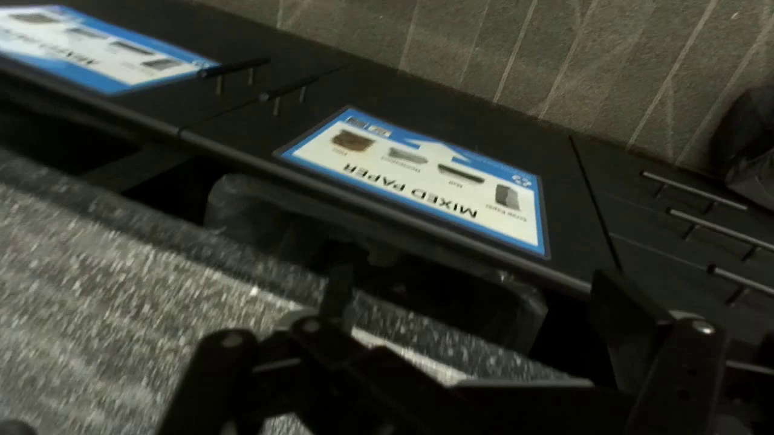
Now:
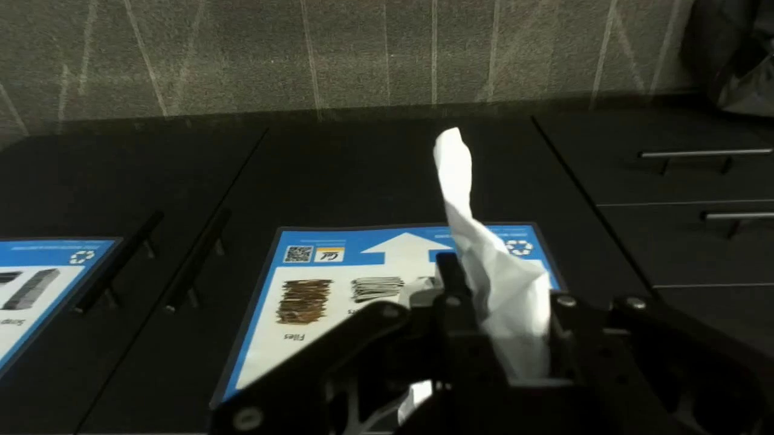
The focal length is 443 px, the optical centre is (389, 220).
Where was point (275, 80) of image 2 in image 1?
[376, 32]
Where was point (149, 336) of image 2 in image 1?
[239, 112]
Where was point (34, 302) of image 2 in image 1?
[162, 69]
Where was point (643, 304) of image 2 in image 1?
on the gripper
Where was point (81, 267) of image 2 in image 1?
[197, 68]
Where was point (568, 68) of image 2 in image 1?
[614, 114]
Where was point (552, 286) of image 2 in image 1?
[536, 204]
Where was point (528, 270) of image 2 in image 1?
moved
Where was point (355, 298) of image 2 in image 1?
[389, 154]
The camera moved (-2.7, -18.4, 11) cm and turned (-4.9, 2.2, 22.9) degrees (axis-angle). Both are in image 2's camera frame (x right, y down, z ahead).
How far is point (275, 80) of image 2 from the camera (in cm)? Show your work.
Match in image 1: (376, 32)
Lens distortion: small
Corrected for the turn = (376, 32) rotated by (4.9, -2.2, -22.9) degrees = (275, 10)
Disparity in y = 10 - 80 = -70 px
Pixels from centre = 10 - 220 = -210 px
Depth = (focal length * move down - pixels from centre * move ahead) / disparity = (443 * (-18.4) - (-210) * 11) / (-70) = (-8151.2 - (-2310)) / (-70) = -5841.2 / (-70) = 83.4 cm
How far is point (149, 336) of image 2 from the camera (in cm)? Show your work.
Match in image 1: (239, 112)
Lens distortion: small
Corrected for the turn = (239, 112) rotated by (4.9, -2.2, -22.9) degrees = (178, 143)
Disparity in y = 143 - 336 = -193 px
Pixels from centre = 143 - 220 = -77 px
Depth = (focal length * move down - pixels from centre * move ahead) / disparity = (443 * (-18.4) - (-77) * 11) / (-193) = (-8151.2 - (-847)) / (-193) = -7304.2 / (-193) = 37.8 cm
